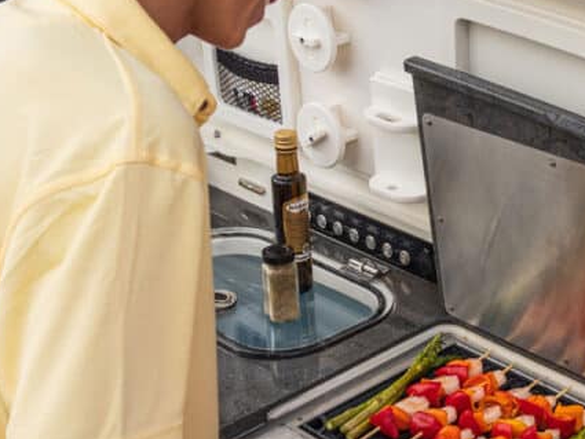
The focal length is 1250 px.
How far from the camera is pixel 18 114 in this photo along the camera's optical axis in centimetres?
103

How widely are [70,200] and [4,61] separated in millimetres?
150

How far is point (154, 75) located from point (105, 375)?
264mm

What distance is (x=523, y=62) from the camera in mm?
1642

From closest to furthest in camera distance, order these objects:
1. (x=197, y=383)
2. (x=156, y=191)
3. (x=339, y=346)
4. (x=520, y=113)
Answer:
(x=156, y=191) < (x=197, y=383) < (x=520, y=113) < (x=339, y=346)

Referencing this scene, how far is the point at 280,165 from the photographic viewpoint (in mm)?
2005

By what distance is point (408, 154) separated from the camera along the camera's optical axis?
1.92 meters

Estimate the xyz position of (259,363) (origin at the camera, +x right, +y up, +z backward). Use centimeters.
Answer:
(-5, -21, -187)

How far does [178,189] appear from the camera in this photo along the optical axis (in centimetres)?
103

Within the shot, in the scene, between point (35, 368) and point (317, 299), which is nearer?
point (35, 368)

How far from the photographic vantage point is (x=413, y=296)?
200cm

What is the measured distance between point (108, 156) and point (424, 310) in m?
1.04

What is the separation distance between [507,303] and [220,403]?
44 centimetres

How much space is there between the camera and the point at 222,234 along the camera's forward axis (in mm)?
2251

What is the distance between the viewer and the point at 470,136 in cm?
169

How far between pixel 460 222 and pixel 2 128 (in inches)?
35.6

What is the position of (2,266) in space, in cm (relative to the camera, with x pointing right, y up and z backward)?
(-23, -4, -104)

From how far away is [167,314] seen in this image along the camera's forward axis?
1059 mm

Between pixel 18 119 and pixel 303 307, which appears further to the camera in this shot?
pixel 303 307

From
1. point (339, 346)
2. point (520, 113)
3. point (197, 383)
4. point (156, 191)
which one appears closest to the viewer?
point (156, 191)

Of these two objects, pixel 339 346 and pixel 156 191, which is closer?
pixel 156 191

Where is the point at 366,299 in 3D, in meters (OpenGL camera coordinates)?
(0.12, -0.13, -2.03)

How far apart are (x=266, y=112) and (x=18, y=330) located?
3.99 feet
